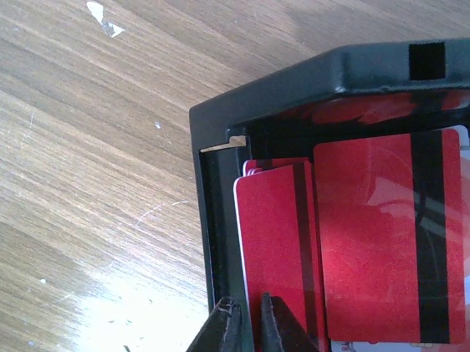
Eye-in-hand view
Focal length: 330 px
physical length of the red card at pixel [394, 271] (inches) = 3
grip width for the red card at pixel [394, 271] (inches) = 2
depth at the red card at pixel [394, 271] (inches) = 5
